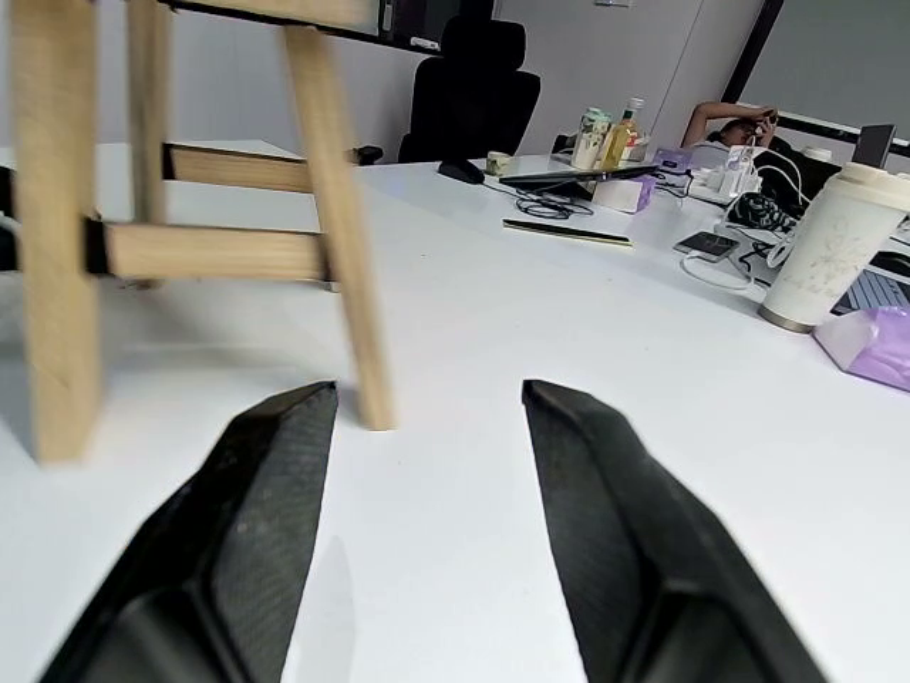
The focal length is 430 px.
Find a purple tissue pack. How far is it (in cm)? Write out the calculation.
Position in the image: (868, 342)
Endpoints: (861, 310), (861, 376)
Size in pixels = 376 − 310 = 66 px
True size ≈ 7.0 cm
Distance from the camera = focal length × true size ÷ size in pixels = 430 × 7.0 ÷ 66 = 45.6 cm
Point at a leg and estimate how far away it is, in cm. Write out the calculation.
Position in the image: (320, 107)
Endpoints: (324, 230), (362, 224)
Size in pixels = √((362 − 324)² + (230 − 224)²) = 38 px
True size ≈ 1.9 cm
Distance from the camera = focal length × true size ÷ size in pixels = 430 × 1.9 ÷ 38 = 21.5 cm
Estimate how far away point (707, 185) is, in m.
1.11
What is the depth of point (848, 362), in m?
0.45
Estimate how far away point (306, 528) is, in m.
0.08
